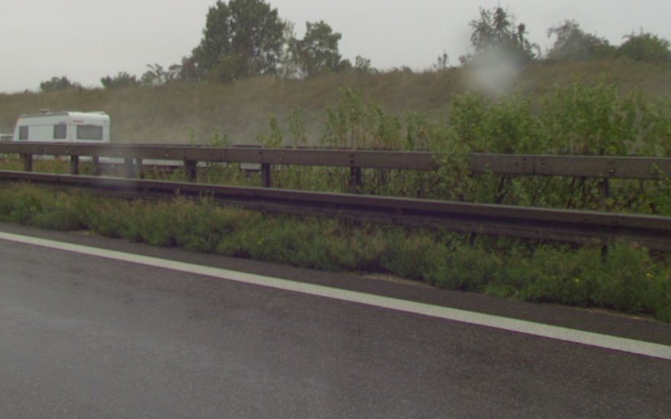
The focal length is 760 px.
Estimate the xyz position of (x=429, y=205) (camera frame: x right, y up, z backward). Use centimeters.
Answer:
(90, 5, -761)

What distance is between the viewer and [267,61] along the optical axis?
6990 centimetres

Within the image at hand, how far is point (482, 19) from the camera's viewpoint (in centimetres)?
6998

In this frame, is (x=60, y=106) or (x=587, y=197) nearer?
(x=587, y=197)

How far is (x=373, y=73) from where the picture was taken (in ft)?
154

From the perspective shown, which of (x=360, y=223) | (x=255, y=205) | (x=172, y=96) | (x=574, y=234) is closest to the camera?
(x=574, y=234)

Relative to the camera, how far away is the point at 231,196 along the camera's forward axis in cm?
920

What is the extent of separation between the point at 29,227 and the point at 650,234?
8575 mm

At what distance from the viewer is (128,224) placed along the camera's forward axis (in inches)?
388

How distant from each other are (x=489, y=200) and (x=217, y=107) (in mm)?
42592

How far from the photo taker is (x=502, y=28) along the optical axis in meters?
69.4

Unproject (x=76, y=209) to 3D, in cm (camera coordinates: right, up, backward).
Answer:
(-368, -2, -1052)

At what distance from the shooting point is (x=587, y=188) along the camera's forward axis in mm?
7179

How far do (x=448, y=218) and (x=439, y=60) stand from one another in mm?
38809

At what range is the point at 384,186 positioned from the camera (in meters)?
9.25

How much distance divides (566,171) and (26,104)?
2641 inches

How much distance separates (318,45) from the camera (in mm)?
73234

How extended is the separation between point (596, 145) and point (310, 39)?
69.4 metres

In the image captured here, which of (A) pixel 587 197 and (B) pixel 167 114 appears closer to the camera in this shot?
(A) pixel 587 197

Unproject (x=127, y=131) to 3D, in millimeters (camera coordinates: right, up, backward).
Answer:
(-9007, 3226, -31819)

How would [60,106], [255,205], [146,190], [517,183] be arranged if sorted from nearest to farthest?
[517,183] < [255,205] < [146,190] < [60,106]

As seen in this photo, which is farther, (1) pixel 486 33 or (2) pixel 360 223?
(1) pixel 486 33

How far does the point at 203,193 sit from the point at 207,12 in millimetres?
64758
